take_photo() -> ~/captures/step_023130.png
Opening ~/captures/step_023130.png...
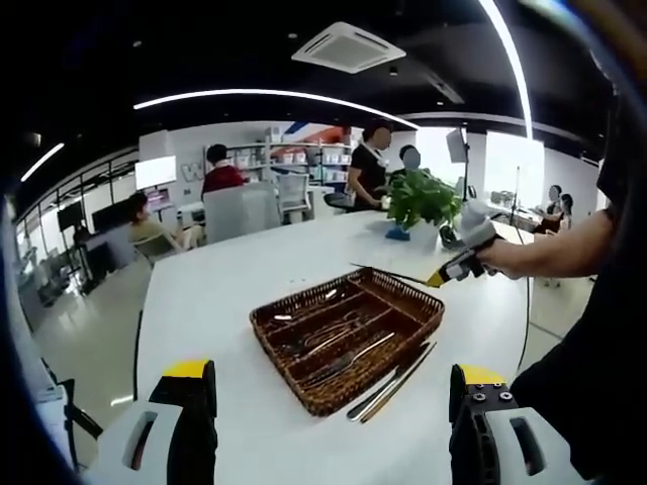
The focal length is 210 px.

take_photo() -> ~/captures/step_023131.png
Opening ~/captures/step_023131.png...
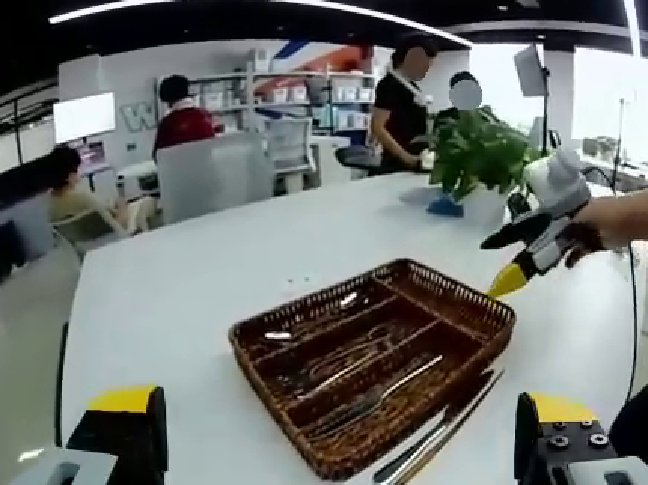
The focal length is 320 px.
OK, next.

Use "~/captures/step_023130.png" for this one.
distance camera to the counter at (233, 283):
0.604 m.
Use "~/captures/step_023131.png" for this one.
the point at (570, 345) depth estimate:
0.372 m.
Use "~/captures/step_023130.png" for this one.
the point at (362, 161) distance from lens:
1.456 m.
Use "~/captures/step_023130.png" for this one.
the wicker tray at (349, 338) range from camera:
0.361 m.
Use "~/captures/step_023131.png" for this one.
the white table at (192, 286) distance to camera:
0.626 m.
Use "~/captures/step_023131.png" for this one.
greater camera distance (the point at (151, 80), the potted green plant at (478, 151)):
The point at (151, 80).
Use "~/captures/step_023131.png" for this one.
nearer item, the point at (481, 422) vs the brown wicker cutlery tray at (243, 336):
The point at (481, 422).
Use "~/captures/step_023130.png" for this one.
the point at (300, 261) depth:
0.754 m.
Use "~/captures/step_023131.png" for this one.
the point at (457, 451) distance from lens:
0.266 m.
